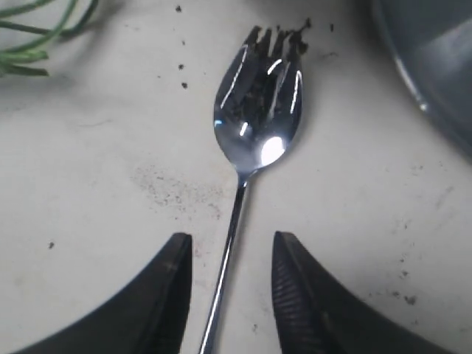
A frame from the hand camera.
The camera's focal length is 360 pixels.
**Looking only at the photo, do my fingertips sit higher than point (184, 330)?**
Yes.

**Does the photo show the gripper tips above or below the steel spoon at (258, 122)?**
Below.

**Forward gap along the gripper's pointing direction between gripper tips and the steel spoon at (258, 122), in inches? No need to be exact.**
About 2 in.

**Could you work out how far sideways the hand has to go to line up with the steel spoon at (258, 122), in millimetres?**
11 mm to the right.

